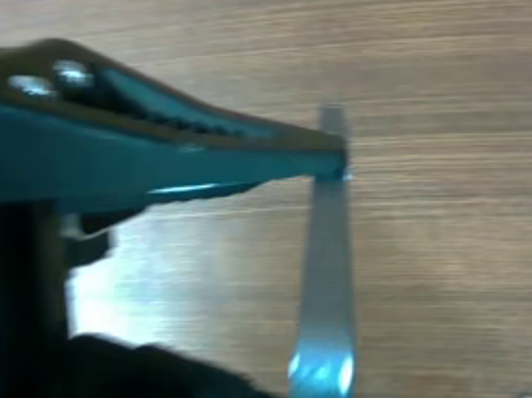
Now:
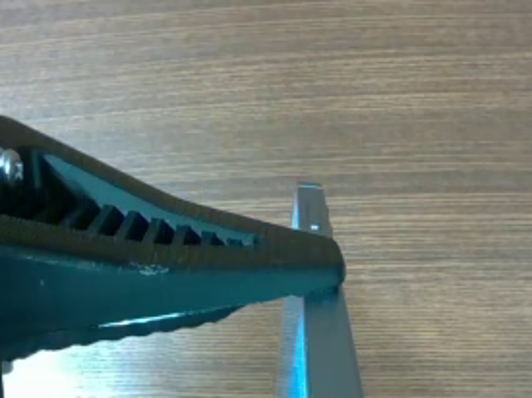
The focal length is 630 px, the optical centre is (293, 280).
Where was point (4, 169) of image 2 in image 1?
[75, 77]
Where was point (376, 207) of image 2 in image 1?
[407, 147]
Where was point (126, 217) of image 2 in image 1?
[171, 118]
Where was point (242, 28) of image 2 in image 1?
out of view
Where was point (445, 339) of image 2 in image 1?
[471, 271]
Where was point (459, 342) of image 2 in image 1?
[484, 274]
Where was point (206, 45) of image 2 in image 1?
out of view
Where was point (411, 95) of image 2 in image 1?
[444, 38]
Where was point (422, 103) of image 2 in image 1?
[455, 46]
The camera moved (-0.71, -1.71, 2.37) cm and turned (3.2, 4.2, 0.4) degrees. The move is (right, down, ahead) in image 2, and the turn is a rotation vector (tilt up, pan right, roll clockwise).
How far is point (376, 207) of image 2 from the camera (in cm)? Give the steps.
In image 1: (407, 147)
Lens distortion: small
Without the rotation = (407, 147) rotated by (-3.2, -4.2, -0.4) degrees = (358, 184)
Parallax in y = 184 - 207 = -23 px
Pixels from centre = 184 - 280 = -96 px
Depth = (focal length * move down - pixels from centre * move ahead) / parallax = (630 * (-1.71) - (-96) * 2.37) / (-23) = (-1077.3 - (-227.52)) / (-23) = -849.78 / (-23) = 36.9 cm
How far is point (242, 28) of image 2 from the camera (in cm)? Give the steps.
In image 1: out of view, so can't triangulate
Depth: about 40.6 cm
